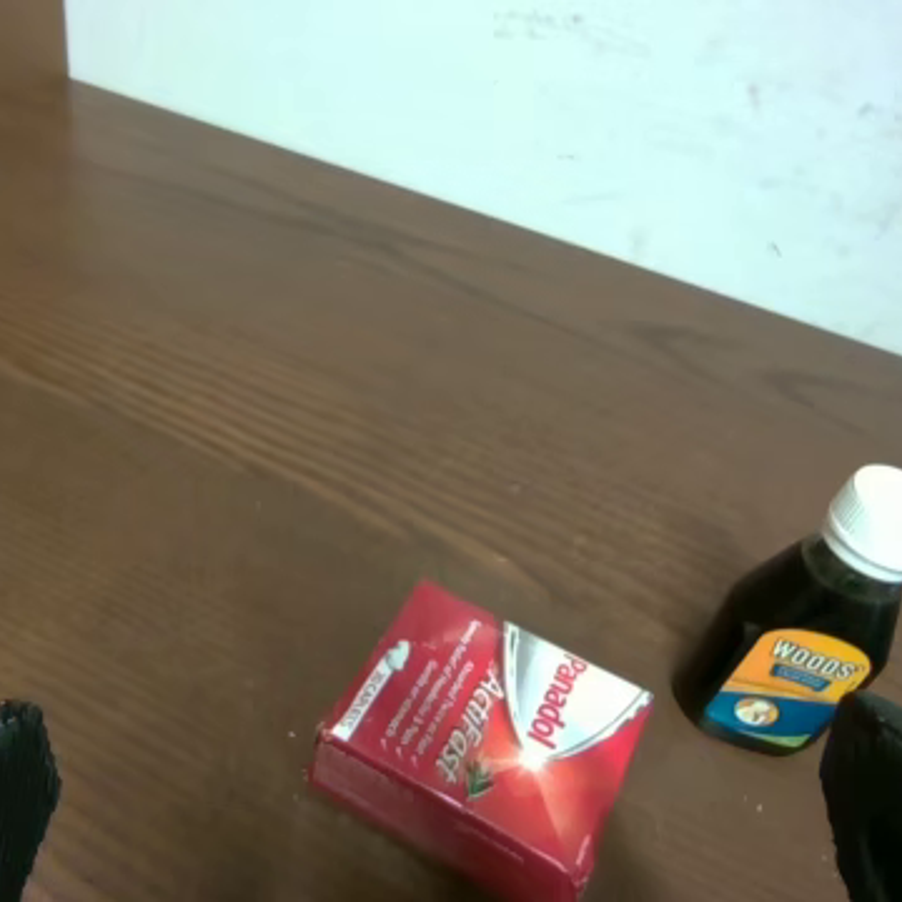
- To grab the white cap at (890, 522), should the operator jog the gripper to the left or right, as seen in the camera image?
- Right.
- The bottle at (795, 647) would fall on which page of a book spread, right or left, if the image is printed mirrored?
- Left.
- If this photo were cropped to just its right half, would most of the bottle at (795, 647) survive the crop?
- Yes.
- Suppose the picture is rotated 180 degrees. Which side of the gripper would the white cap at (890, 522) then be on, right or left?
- Left.
